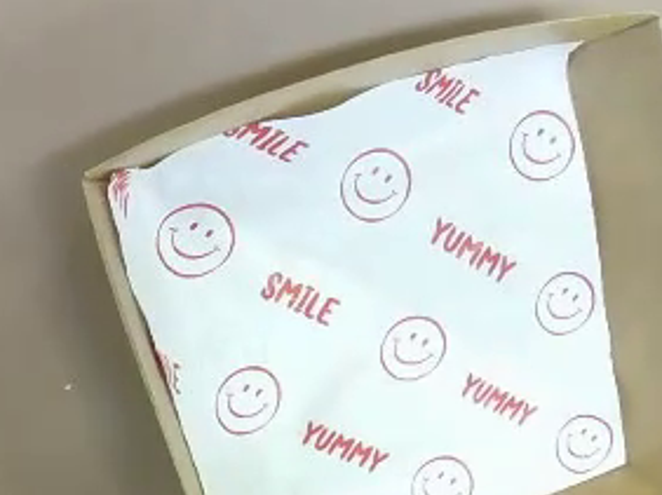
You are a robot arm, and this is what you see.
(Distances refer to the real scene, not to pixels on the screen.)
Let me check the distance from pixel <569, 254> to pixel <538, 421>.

about 48 mm

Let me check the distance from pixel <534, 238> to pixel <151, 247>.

about 98 mm

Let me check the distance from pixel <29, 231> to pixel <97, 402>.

about 46 mm

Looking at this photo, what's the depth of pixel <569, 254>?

about 224 mm

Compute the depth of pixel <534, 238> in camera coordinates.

about 219 mm

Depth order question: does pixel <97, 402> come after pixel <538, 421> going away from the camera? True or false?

false

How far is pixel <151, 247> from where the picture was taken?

about 191 mm

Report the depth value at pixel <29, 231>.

about 185 mm

